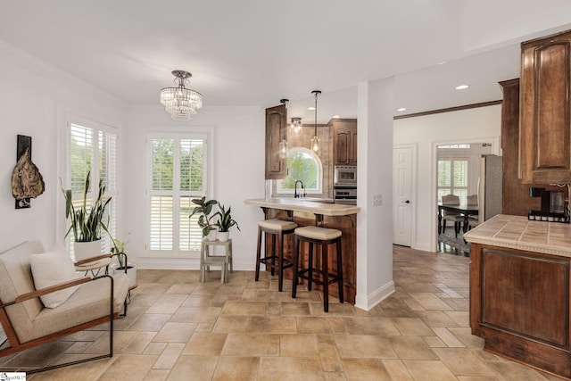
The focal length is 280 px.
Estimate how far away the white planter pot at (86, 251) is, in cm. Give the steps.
Opposite edges: (73, 249), (101, 249)
True size ≈ 29.5 cm
Size in pixels = 101 − 73 = 28 px
Depth = focal length × true size / size in pixels = 280 × 29.5 / 28 = 295.0 cm
